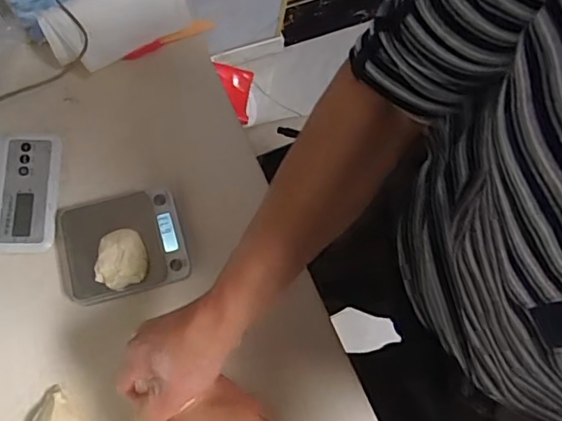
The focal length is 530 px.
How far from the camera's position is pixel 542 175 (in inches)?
9.19

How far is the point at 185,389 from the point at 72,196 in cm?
30.4

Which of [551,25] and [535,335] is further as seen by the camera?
[535,335]

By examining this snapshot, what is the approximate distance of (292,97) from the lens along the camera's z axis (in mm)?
1619

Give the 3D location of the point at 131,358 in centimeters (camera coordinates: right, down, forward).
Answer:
(-11.7, 11.4, 40.5)

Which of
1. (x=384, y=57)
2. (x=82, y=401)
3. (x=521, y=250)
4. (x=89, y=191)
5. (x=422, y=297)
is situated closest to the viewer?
(x=521, y=250)

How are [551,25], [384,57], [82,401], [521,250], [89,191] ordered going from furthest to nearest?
[89,191]
[82,401]
[384,57]
[521,250]
[551,25]

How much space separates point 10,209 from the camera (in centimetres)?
55.7

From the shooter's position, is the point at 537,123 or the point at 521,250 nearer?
the point at 537,123

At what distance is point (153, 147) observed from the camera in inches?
24.95

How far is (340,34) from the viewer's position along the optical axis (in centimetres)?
164.4

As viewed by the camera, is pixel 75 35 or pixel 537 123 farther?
pixel 75 35

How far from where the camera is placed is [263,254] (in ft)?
1.230

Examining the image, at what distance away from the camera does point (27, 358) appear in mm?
539

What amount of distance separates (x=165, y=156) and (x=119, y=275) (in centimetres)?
17.9

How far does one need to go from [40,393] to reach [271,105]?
119.7 centimetres

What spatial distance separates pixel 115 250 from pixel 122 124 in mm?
186

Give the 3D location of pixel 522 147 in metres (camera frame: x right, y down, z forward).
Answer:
(0.099, -0.028, 0.239)

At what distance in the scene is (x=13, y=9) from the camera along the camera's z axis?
59.1cm

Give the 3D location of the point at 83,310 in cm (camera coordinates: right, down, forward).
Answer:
(-21.5, 10.8, 55.6)

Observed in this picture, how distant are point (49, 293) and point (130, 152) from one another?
7.49 inches

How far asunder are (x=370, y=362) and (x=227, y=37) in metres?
0.917

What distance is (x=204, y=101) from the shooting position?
2.140 ft
